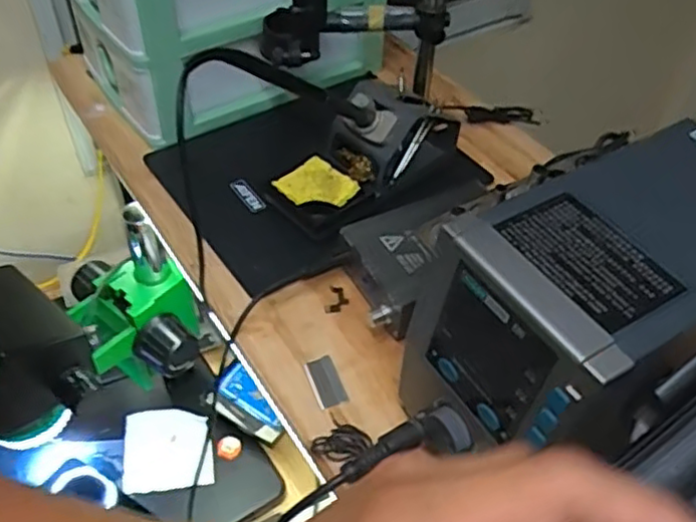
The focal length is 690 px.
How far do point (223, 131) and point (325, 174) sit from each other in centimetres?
13.5

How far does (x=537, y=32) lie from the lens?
3.764 ft

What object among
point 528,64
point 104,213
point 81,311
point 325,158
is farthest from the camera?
point 528,64

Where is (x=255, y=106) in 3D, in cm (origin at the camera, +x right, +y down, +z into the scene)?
(-8.9, -14.8, 65.5)

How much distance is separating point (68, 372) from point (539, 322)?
1.300ft

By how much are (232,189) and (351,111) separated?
0.125 metres

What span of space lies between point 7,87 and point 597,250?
2.144ft

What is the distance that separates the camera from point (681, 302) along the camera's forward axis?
0.306 m

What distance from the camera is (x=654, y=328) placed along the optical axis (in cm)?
29.9

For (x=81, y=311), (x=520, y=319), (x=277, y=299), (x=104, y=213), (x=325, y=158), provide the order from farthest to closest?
(x=104, y=213) > (x=81, y=311) > (x=325, y=158) > (x=277, y=299) > (x=520, y=319)

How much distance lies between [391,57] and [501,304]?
486 mm

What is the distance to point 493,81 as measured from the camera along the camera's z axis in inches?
40.85

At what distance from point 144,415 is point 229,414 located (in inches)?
3.76

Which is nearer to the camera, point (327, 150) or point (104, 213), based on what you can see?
point (327, 150)

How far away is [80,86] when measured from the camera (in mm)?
715

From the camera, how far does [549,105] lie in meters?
1.081

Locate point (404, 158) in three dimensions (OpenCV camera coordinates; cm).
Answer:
(4.6, -8.4, 56.2)

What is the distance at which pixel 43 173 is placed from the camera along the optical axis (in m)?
0.825

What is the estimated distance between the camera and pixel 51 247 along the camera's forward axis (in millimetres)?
876

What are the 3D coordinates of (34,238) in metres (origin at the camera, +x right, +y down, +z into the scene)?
(-0.396, -0.028, 0.859)

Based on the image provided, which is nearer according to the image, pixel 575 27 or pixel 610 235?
pixel 610 235

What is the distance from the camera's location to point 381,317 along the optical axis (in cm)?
47.4

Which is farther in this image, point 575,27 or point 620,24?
point 620,24
